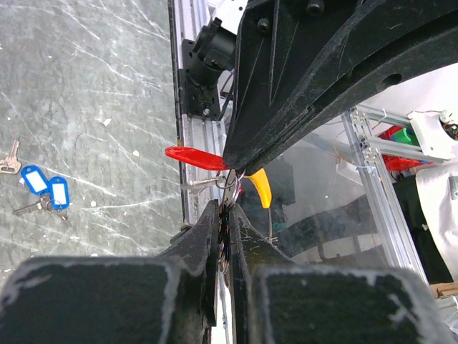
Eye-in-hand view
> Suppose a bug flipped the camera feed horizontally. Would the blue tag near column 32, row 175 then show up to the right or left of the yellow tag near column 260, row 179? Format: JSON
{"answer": "right"}
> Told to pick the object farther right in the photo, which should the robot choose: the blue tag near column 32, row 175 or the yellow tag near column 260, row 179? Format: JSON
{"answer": "the yellow tag"}
